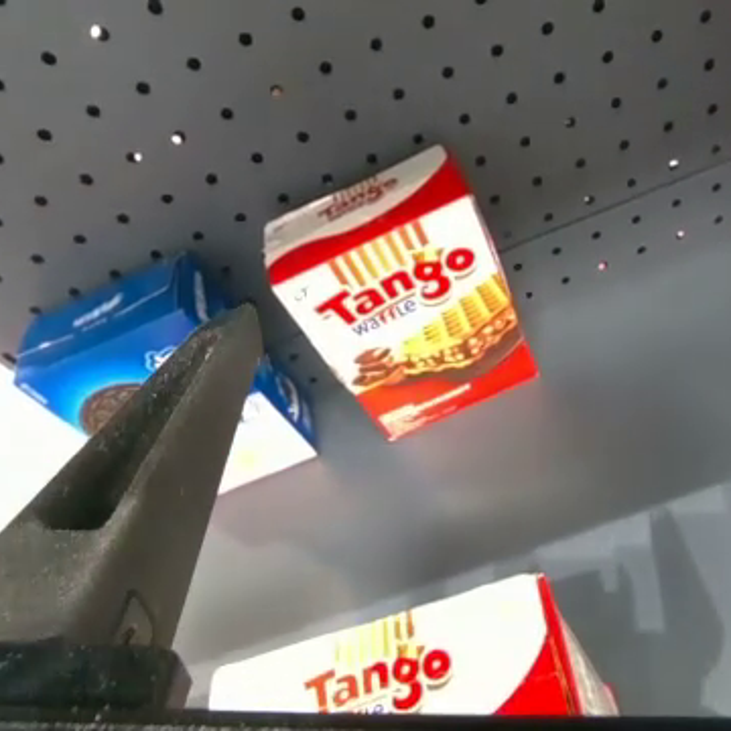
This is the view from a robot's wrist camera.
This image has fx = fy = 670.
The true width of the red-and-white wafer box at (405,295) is 10.3 centimetres.
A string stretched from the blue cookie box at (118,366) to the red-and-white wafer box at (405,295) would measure 14.8 centimetres.
